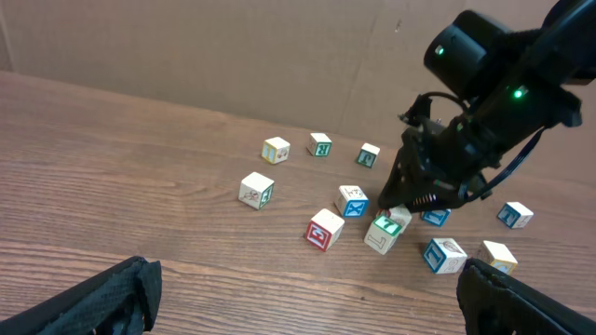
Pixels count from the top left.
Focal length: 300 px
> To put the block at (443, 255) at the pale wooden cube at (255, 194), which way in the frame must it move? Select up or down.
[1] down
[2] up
[2] up
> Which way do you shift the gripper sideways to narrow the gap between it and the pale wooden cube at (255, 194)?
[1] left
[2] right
[1] left
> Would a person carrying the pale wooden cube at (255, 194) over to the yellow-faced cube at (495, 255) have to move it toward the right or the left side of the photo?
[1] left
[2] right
[2] right
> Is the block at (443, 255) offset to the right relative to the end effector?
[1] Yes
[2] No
[1] Yes
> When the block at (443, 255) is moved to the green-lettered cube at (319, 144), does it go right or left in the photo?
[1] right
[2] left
[2] left
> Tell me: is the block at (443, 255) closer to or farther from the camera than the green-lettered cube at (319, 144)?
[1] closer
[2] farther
[1] closer
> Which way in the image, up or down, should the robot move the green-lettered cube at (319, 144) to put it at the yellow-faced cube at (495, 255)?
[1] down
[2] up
[1] down
